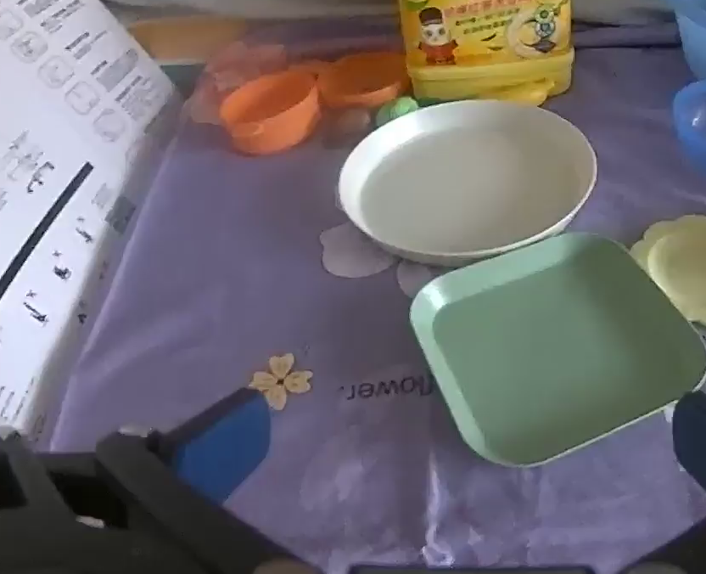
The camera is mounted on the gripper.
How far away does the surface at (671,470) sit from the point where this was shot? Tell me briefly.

About 27.2 cm from the camera.

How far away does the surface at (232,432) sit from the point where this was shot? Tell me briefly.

About 12.2 cm from the camera.

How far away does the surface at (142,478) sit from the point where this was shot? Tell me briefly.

About 8.6 cm from the camera.

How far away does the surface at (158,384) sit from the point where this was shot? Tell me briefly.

About 39.9 cm from the camera.

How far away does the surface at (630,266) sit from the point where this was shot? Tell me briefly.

About 35.4 cm from the camera.

